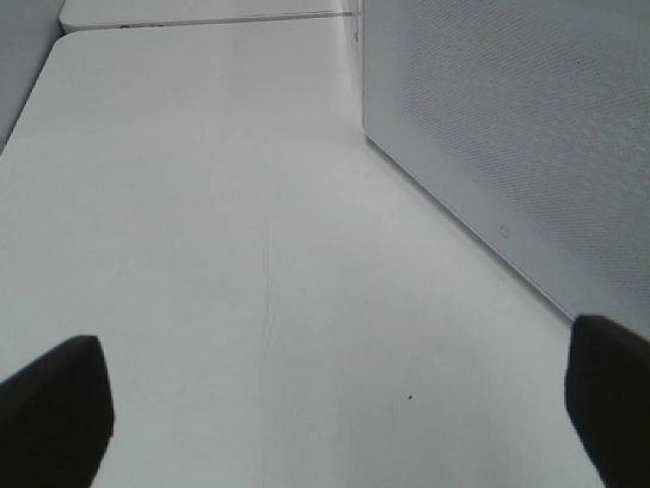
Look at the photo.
i need the depth for the spot at pixel (372, 193)
Round it. Write numbers in words.
fifty-one centimetres
Judging from the image, how far is the spot at pixel (513, 290) from the spot at pixel (372, 193)? Round it. Write numbers in words.
fifteen centimetres
how far is it the spot at pixel (424, 299) to the spot at pixel (607, 99)
Round it. Write numbers in words.
nineteen centimetres
Checking: how far is the spot at pixel (200, 337) from my camera right now? Round it. Write numbers in words.
forty-three centimetres
What's the z-distance of the spot at pixel (97, 214) from the camera? Round it. Write numbers in words.
fifty-one centimetres
Estimate the distance from the camera to the spot at pixel (513, 290). Round it. Write numbers in words.
forty-three centimetres
What's the z-distance of the spot at pixel (558, 197) from the camera? Round it. Write numbers in words.
thirty-six centimetres
Depth estimate for the spot at pixel (424, 299), please. Round it. Write numbers in words.
forty-three centimetres
